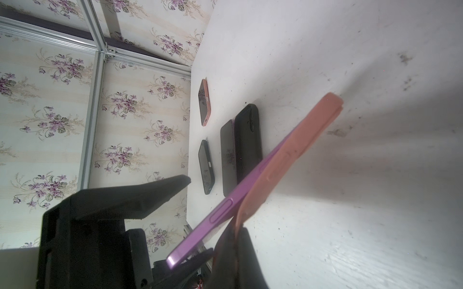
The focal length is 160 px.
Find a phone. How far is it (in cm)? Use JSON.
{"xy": [203, 154], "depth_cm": 50.0}
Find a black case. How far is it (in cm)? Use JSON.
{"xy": [248, 143], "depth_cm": 27.6}
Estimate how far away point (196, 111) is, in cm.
66.5
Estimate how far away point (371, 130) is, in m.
0.125
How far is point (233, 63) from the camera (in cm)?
36.5
